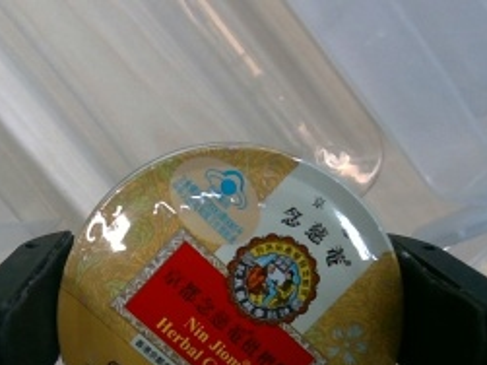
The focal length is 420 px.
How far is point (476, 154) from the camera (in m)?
0.232
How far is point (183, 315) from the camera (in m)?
0.071
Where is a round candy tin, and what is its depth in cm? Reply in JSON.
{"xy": [231, 290], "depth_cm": 7.1}
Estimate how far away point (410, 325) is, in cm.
8.0
